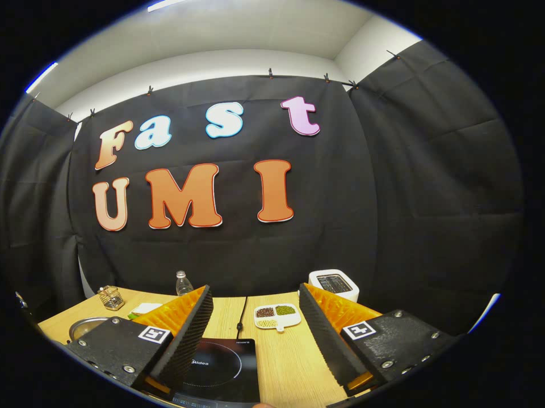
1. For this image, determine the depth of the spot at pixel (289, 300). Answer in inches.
Seen from the camera, the spot at pixel (289, 300) lies at a depth of 25.2 inches.
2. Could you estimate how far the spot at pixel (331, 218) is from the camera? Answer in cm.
From the lens, the spot at pixel (331, 218) is about 84.9 centimeters away.
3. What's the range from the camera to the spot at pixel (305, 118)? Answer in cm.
From the viewpoint of this photo, the spot at pixel (305, 118) is 87.4 centimeters away.
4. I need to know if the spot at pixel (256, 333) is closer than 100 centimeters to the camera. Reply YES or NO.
YES
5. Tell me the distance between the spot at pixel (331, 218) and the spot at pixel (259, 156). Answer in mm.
In the real scene, the spot at pixel (331, 218) and the spot at pixel (259, 156) are separated by 479 millimeters, point to point.
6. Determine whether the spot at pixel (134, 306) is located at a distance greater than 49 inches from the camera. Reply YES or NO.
NO
